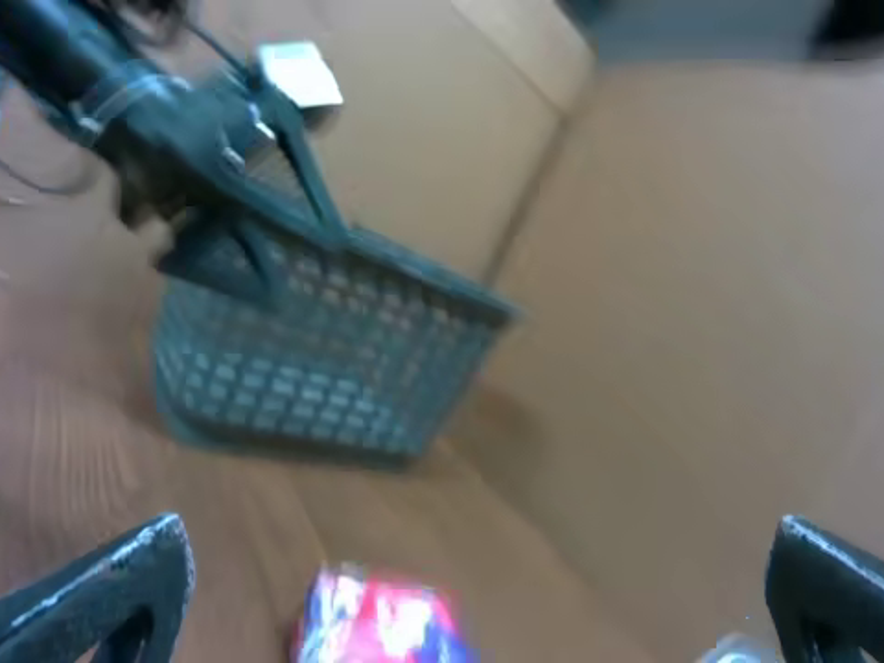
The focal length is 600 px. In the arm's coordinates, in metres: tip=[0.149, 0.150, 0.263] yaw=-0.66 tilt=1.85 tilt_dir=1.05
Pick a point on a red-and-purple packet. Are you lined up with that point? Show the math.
Red-and-purple packet: at (376, 619)
Spot straight below the gripper: below the picture
Gap right in the picture ~ 0.029 m
Gap up in the picture ~ 0.310 m
Picture right, in the arm's axes = (cos(yaw), sin(yaw)) = (cos(-0.66), sin(-0.66)) = (0.790, -0.613)
Picture up, in the arm's axes = (-sin(yaw), cos(yaw)) = (0.613, 0.790)
Move = gap right * picture right + gap up * picture up = 0.029 * (0.790, -0.613) + 0.310 * (0.613, 0.790) = (0.213, 0.227) m
Goal = tip + move = (0.149, 0.150) + (0.213, 0.227) = (0.362, 0.377) m
Distance to move = sqrt(0.213**2 + 0.227**2) = 0.311 m
Lined up (within 0.02 m)? 0.311 >= 0.02, so no
